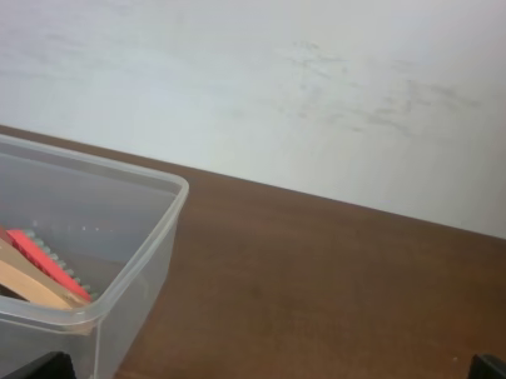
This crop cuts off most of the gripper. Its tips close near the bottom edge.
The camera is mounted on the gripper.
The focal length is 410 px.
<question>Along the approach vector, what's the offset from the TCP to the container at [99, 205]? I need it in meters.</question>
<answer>I'd say 0.265 m.</answer>
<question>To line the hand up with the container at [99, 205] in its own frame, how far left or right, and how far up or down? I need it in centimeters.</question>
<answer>Move 15.2 cm left and 6.5 cm down.</answer>
